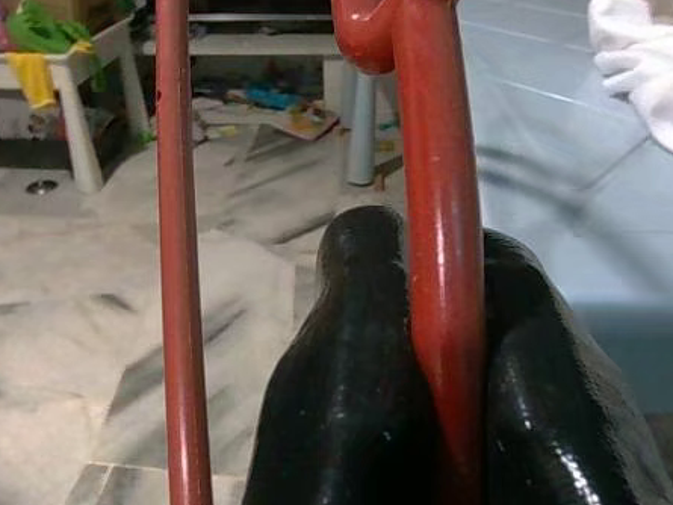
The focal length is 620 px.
- I want to know how far the spot at pixel (448, 53) is from the camera. Report lengths in cm. Format: JSON
- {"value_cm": 6.3}
- I want to know how far the spot at pixel (141, 383) is from the camera. Report lengths in cm. Format: JSON
- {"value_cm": 112.7}
- I want to know how far the spot at pixel (434, 43) is from the camera. Report lengths in cm. Format: JSON
- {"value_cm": 6.4}
- I want to know how far the spot at pixel (73, 390) is from the camera. Report lengths in cm. Format: JSON
- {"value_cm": 111.7}
- I want to know how far the spot at pixel (593, 3) is from the camera. Report lengths in cm. Format: JSON
- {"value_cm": 35.7}
- I want to know how far the spot at pixel (451, 142) is from the camera. Report lengths in cm. Format: JSON
- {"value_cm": 6.1}
